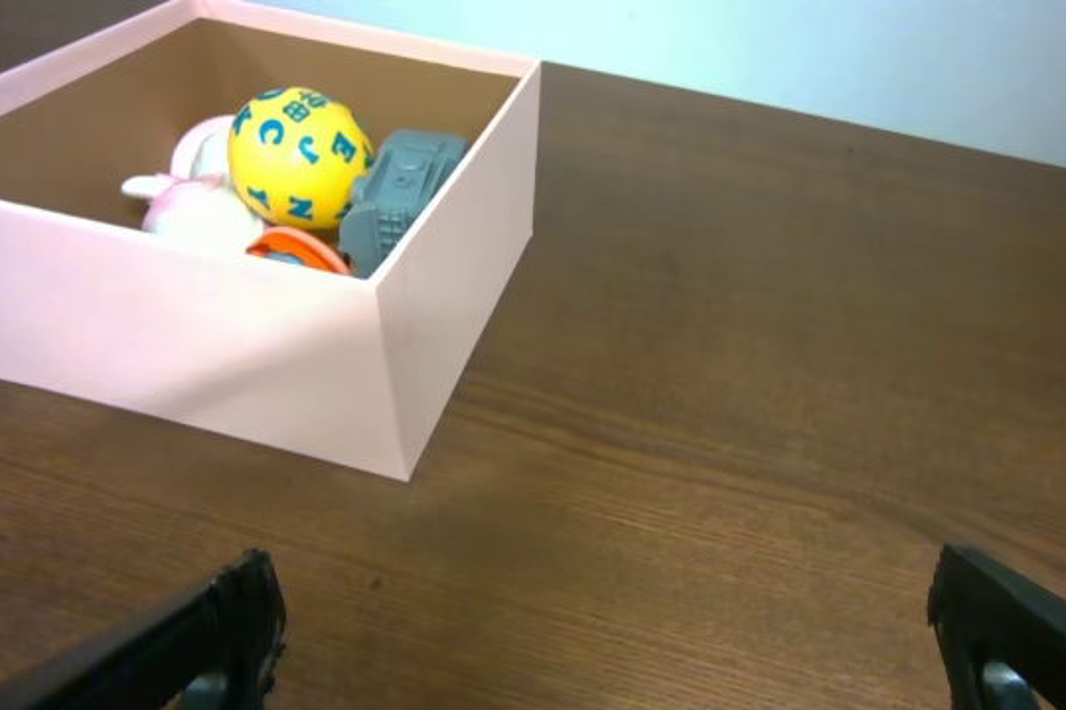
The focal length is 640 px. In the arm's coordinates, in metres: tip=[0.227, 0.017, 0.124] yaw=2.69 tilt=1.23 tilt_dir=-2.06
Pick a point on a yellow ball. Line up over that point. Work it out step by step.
Yellow ball: pixel (301, 146)
Spot straight below the gripper: below the picture
Error right in the picture ~ -0.124 m
Error up in the picture ~ 0.222 m
Picture right, in the arm's axes = (cos(yaw), sin(yaw)) = (cos(2.69), sin(2.69)) = (-0.900, 0.436)
Picture up, in the arm's axes = (-sin(yaw), cos(yaw)) = (-0.436, -0.900)
Move = error right * picture right + error up * picture up = -0.124 * (-0.900, 0.436) + 0.222 * (-0.436, -0.900) = (0.015, -0.254) m
Target = tip + move = (0.227, 0.017) + (0.015, -0.254) = (0.242, -0.237) m
Length of the move = sqrt(0.015**2 + (-0.254)**2) = 0.254 m
Lined up already (within 0.02 m)? 0.254 >= 0.02, so no
